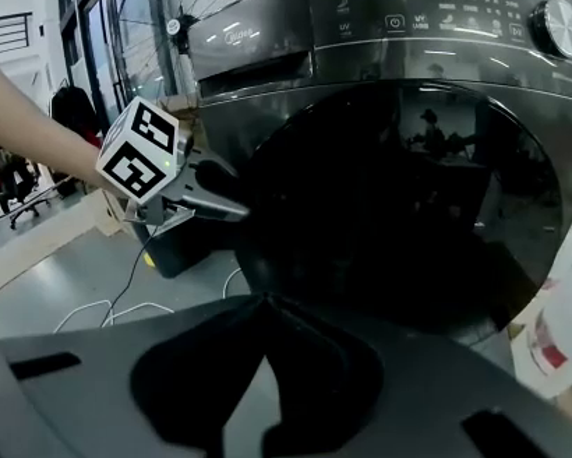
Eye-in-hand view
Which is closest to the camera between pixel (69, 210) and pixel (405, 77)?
pixel (405, 77)

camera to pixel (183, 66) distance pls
127.7 centimetres

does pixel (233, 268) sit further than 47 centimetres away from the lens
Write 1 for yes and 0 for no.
1

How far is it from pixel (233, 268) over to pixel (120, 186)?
88.4 centimetres

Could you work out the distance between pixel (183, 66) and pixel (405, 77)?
187.0 centimetres

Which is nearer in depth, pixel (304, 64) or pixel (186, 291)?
pixel (304, 64)

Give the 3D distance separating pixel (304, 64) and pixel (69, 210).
270.9 centimetres

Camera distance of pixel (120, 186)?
18.1 centimetres

